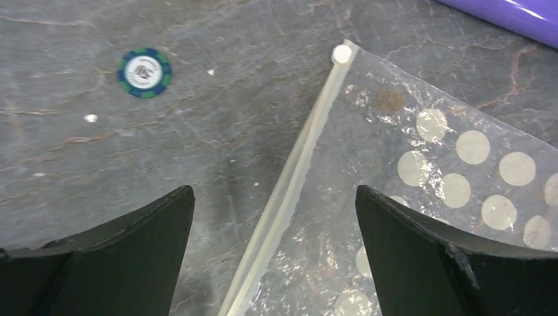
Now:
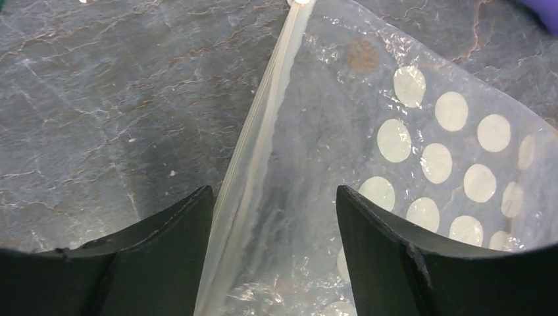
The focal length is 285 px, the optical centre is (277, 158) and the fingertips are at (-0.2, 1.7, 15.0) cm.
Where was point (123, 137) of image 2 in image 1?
[227, 158]
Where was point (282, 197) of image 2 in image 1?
[314, 204]
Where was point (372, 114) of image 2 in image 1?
[394, 146]
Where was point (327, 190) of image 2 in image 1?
[351, 202]
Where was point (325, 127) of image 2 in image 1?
[353, 154]
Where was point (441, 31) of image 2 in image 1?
[477, 79]
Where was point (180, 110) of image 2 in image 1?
[263, 142]
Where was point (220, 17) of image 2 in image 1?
[293, 78]
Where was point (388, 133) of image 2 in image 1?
[408, 162]
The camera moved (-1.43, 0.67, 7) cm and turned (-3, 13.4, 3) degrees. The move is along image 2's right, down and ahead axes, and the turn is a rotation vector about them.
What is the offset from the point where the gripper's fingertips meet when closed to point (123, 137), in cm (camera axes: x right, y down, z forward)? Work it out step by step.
In image 1: (227, 158)
Lens distortion: small
Without the rotation = (227, 158) rotated by (3, -13.4, -3) degrees = (154, 147)
Disparity in x = 154 − 123 = 31 px
Pixels from centre = 154 − 277 = -123 px
Depth = (focal length × move right − pixels from centre × move ahead) / disparity = (285 × (-1.43) − (-123) × 7) / 31 = (-407.55 − (-861)) / 31 = 453.45 / 31 = 14.6 cm
Right of the camera = (x − centre x) × depth / focal length = (123 − 277) × 14.6 / 285 = -7.9 cm
Down from the camera = (y − centre y) × depth / focal length = (137 − 158) × 14.6 / 285 = -1.1 cm
Offset = (right, down, depth) − fingertips = (-7.9, -1.1, 14.6) − (-0.2, 1.7, 15.0) = (-7.7, -2.8, -0.4) cm
Between the fingers? no
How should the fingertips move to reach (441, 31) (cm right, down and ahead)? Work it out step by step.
In image 1: (477, 79)
Lens distortion: small
Without the rotation = (477, 79) rotated by (3, -13.4, -3) degrees = (388, 65)
Disparity in x = 388 − 441 = -53 px
Pixels from centre = 388 − 277 = 111 px
Depth = (focal length × move right − pixels from centre × move ahead) / disparity = (285 × (-1.43) − 111 × 7) / (-53) = (-407.55 − 777) / (-53) = -1184.55 / (-53) = 22.3 cm
Right of the camera ≈ 12.9 cm
Down from the camera ≈ -10.1 cm
Offset = (right, down, depth) − fingertips = (12.9, -10.1, 22.3) − (-0.2, 1.7, 15.0) = (13.1, -11.8, 7.3) cm
Between the fingers? no
